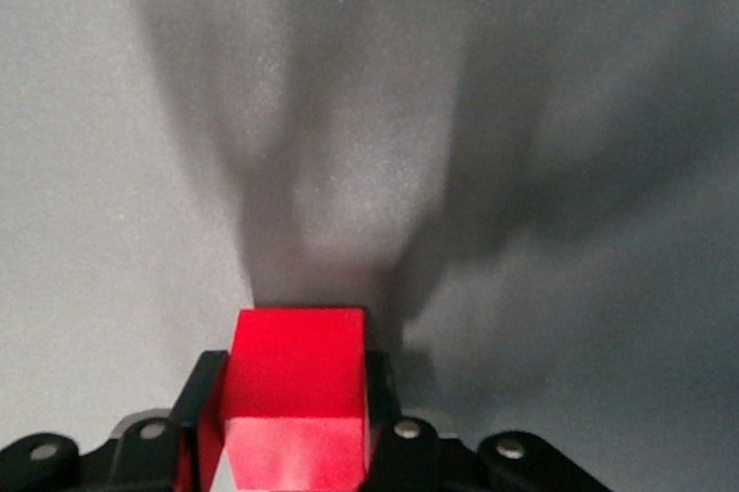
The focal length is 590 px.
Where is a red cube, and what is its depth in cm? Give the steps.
Pixel: (294, 394)
Endpoints: (221, 400), (365, 400)
Apparent size = 365 - 221 = 144 px
Actual size ≈ 3.4 cm
Depth = focal length * actual size / apparent size = 590 * 3.4 / 144 = 13.9 cm
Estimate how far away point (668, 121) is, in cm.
12.6
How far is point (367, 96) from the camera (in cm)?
13.1
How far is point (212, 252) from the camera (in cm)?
16.2
